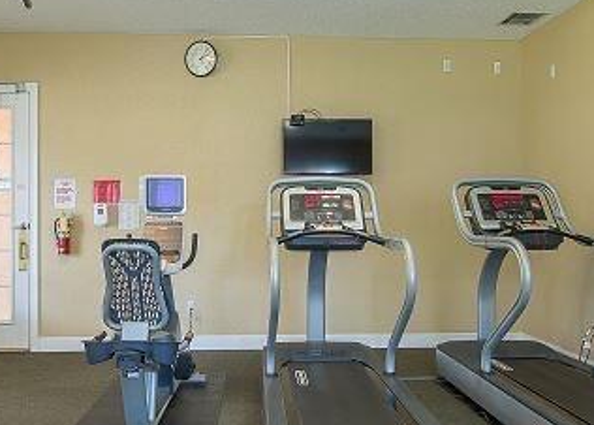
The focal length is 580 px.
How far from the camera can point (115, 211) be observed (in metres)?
5.31

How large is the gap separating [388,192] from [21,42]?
370 cm

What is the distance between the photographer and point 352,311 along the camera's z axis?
5.52m

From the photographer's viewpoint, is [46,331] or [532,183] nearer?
[532,183]

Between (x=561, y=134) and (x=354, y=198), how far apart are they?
6.75ft

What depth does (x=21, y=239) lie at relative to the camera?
522 centimetres

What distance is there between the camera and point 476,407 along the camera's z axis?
3876 millimetres

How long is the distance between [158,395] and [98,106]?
116 inches

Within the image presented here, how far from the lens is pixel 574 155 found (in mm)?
4880

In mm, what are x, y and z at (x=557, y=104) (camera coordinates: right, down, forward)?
(2242, -933, 5129)

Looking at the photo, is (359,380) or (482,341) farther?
(482,341)

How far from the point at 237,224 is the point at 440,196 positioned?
197cm

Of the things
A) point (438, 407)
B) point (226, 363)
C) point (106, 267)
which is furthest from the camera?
point (226, 363)

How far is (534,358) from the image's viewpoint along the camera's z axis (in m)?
4.16

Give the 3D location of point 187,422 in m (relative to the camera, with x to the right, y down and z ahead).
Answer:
(-0.69, 1.30, 3.54)

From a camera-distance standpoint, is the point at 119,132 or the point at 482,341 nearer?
the point at 482,341

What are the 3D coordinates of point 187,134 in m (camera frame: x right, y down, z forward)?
(-1.04, -0.73, 5.41)

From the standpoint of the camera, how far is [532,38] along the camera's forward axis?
555cm

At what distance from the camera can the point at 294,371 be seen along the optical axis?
12.6ft

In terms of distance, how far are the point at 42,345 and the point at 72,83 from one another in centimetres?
244

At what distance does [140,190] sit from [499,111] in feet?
11.6

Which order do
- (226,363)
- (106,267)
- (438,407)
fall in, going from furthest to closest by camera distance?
(226,363) → (438,407) → (106,267)

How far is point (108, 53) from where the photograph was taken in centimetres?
536
